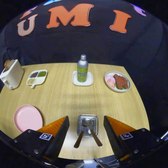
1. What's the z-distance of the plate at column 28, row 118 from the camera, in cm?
It's roughly 28.5 centimeters from the lens.
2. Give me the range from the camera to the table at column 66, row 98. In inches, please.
Looks like 15.8 inches.
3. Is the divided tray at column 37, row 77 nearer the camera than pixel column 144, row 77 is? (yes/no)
yes
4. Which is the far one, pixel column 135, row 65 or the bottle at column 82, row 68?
Pixel column 135, row 65 is the more distant one.
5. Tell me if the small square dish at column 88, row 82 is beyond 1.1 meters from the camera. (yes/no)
no
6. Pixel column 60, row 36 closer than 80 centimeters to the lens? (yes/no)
yes
